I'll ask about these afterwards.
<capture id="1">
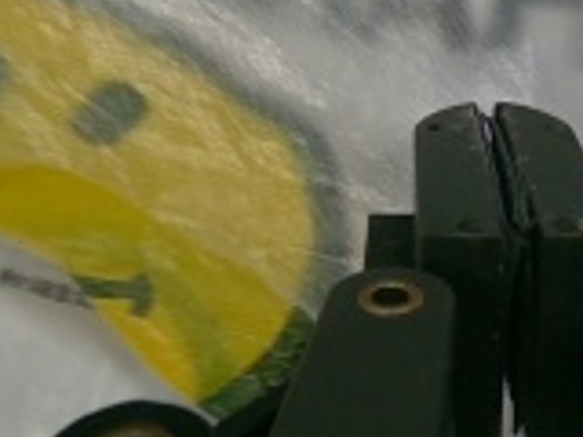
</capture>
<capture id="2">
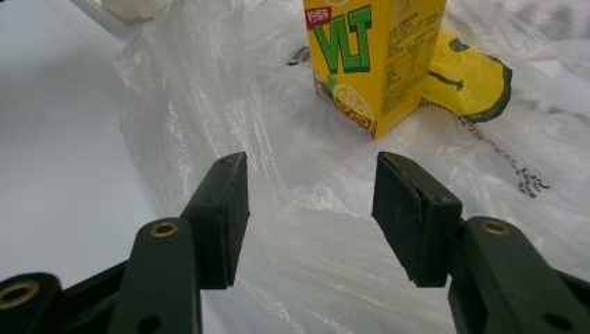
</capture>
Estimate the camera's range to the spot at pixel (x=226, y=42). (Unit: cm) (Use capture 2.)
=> 28.1
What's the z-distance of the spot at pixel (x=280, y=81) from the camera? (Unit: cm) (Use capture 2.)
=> 24.3
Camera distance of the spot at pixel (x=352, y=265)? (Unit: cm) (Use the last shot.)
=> 15.2
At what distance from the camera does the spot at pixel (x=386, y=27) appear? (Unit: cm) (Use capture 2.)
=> 13.1
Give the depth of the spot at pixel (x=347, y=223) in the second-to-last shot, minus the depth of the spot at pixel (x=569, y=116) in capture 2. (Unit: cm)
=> -5.3
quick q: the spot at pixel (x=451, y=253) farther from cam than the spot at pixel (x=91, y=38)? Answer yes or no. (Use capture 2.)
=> no
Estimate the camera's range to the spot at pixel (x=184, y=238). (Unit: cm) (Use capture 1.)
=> 12.4
